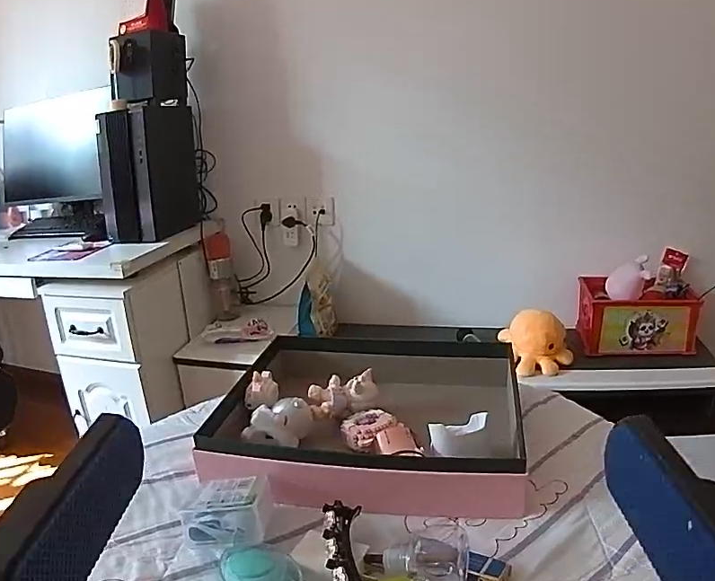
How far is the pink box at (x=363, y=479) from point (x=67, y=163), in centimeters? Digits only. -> 161.7
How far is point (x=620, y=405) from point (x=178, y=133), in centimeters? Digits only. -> 139.4
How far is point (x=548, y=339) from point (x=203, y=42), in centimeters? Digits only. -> 134.0
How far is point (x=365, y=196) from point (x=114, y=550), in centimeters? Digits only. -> 133.6
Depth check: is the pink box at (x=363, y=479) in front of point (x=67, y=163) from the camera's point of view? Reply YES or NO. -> YES
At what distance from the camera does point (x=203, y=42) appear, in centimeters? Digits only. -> 157.4
